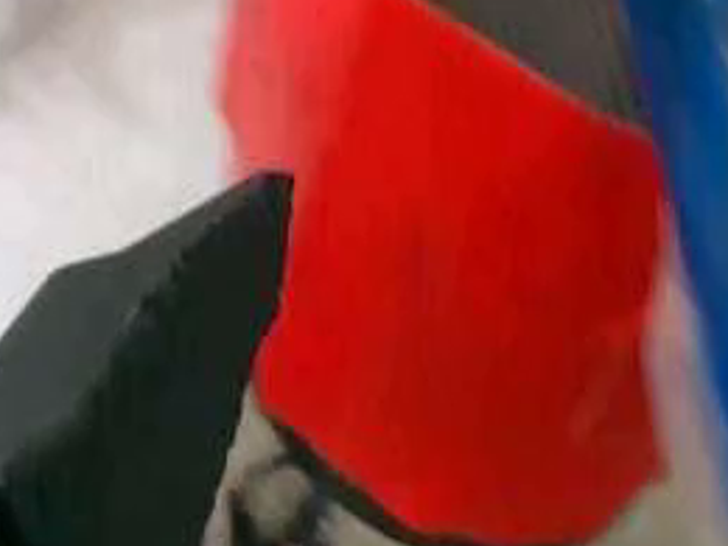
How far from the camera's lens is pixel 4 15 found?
1.284 feet

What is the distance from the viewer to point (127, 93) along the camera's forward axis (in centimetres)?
47.3

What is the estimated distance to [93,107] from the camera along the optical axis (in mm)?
465

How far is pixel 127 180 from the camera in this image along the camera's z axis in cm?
48.7

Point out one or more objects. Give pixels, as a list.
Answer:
- red bin wall (441,259)
